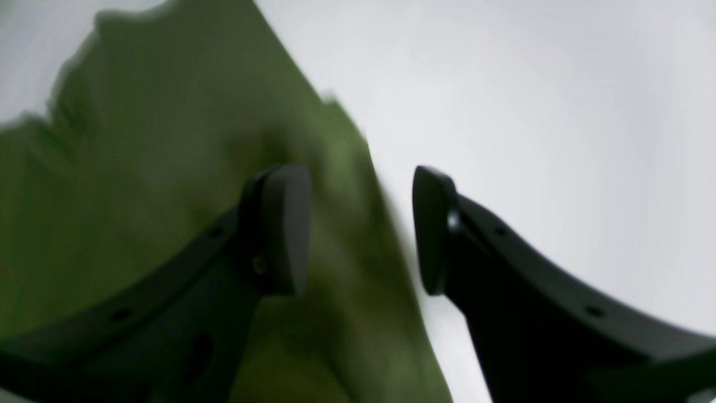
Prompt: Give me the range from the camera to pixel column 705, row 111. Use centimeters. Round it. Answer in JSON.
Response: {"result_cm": 17}

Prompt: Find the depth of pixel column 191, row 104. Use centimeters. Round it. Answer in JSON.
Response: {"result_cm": 17}

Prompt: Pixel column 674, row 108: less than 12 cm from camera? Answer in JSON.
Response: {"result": false}

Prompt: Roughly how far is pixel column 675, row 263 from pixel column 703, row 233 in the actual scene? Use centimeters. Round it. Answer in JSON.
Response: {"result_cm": 2}

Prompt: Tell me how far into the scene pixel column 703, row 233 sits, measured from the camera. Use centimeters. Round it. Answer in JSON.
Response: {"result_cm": 15}

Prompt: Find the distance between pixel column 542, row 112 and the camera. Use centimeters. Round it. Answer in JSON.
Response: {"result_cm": 18}

